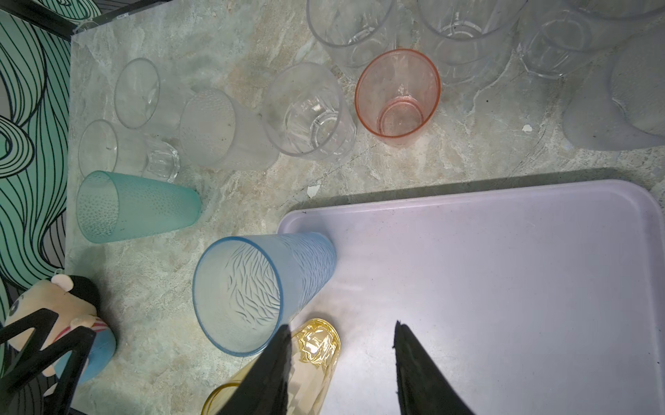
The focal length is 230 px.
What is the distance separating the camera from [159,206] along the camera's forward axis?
0.985 feet

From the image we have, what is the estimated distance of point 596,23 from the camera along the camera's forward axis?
158 millimetres

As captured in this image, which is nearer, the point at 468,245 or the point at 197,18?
the point at 468,245

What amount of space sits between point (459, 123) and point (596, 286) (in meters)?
0.194

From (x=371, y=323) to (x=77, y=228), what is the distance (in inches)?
23.54

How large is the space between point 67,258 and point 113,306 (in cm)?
16.1

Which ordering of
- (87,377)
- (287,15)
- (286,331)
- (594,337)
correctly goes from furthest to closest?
(87,377) > (287,15) > (594,337) > (286,331)

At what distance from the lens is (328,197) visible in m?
0.305

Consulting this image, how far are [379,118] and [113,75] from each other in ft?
1.712

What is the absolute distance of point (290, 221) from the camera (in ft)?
1.043

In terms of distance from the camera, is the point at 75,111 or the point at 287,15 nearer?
the point at 287,15

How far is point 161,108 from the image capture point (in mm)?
284

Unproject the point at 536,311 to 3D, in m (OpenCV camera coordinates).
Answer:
(0.193, 0.100, 0.232)

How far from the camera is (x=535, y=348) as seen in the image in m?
0.231

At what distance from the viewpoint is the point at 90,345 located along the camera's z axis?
0.190m

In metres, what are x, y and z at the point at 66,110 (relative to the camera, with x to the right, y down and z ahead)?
(-0.609, -0.195, 0.517)

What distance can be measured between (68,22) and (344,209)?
72.7 cm

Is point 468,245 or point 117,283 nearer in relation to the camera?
point 468,245

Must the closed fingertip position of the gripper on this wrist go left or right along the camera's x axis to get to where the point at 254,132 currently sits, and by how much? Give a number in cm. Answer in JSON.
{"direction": "left", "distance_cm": 9.4}

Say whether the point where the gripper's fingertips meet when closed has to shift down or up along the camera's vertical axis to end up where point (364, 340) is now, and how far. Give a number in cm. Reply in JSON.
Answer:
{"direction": "down", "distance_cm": 10.4}

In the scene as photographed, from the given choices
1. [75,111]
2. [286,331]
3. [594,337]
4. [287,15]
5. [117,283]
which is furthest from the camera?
[75,111]

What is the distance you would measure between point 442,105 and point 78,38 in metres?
0.718

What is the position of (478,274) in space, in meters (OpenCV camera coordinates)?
(0.145, 0.069, 0.248)

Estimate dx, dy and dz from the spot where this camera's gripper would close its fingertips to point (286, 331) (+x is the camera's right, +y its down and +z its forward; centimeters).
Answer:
(-1.9, -0.5, -0.6)

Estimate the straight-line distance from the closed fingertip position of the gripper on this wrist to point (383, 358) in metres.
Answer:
0.224

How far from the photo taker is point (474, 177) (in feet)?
0.834

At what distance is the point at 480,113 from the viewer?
0.832 ft
